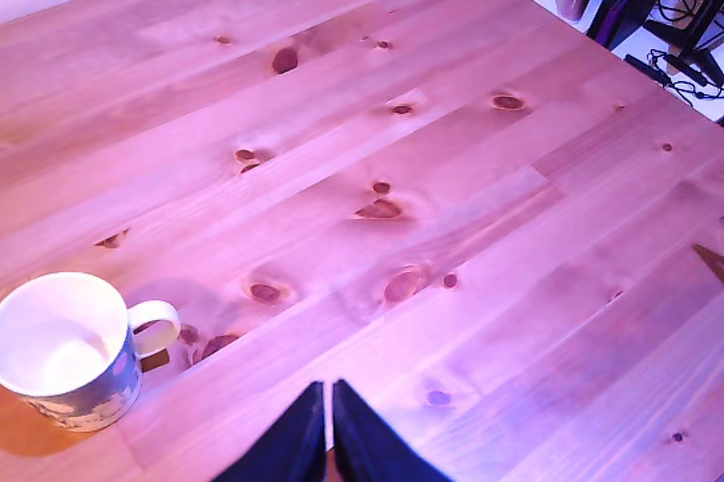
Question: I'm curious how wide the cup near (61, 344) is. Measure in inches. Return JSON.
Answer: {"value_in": 4.0}

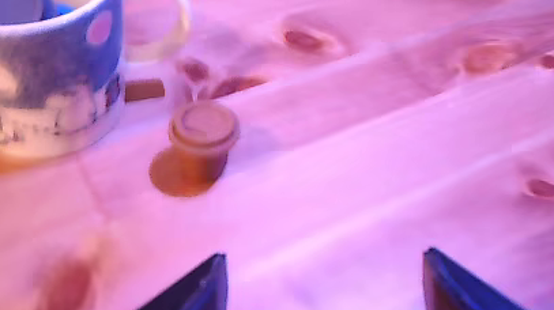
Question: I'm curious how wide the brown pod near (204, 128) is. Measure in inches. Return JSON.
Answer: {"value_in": 1.1}

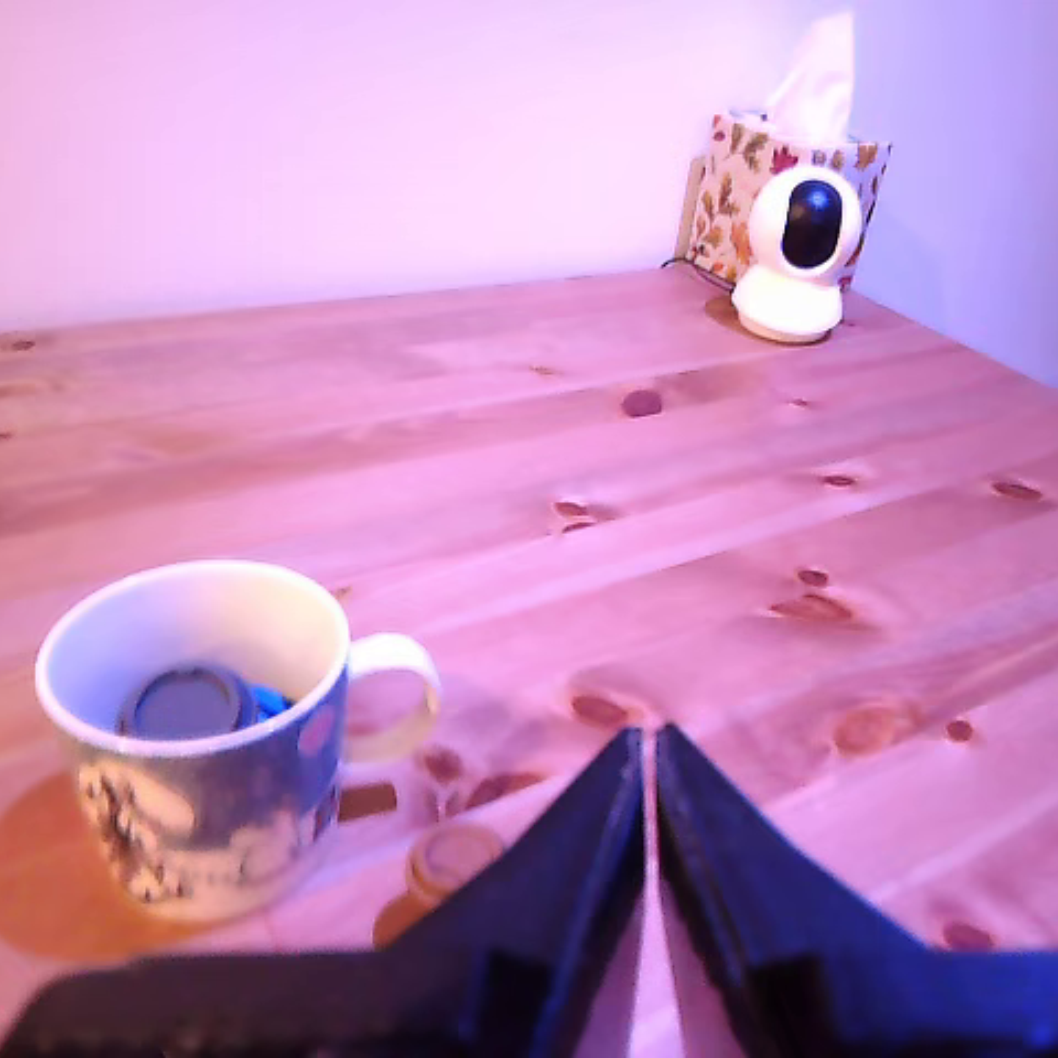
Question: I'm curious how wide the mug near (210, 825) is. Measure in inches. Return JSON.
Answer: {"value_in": 3.9}

